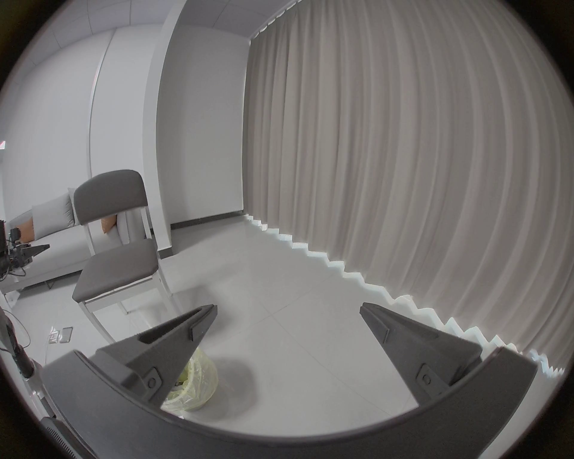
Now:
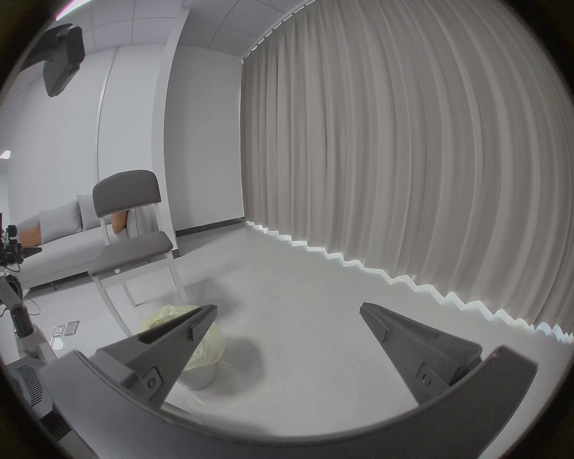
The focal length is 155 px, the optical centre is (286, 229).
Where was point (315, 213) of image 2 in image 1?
[319, 217]
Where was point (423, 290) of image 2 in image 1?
[423, 313]
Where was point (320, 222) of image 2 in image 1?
[323, 226]
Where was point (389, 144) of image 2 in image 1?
[411, 152]
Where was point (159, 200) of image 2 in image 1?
[145, 204]
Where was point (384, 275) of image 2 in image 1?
[385, 293]
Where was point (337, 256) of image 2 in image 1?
[339, 264]
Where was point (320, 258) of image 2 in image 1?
[320, 265]
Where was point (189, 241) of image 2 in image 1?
[184, 236]
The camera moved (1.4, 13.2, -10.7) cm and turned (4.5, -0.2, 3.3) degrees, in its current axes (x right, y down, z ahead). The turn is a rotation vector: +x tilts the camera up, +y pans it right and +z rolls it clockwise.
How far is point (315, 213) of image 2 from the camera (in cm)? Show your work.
Same point in image 1: (319, 217)
Lens distortion: small
With the camera's turn undone = (319, 217) rotated by (-4.5, 0.2, -3.3) degrees = (319, 227)
Disparity in y = 227 − 213 = 14 px
Pixels from centre = 227 − 229 = -2 px
Depth = (focal length × move down − pixels from centre × move ahead) / disparity = (155 × 13.2 − (-2) × (-10.7)) / 14 = (2046 − 21.4) / 14 = 2024.6 / 14 = 144.6 cm
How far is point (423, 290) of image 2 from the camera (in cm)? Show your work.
Same point in image 1: (423, 313)
Lens distortion: too large to triangulate
Estimated depth ≈ 79.1 cm
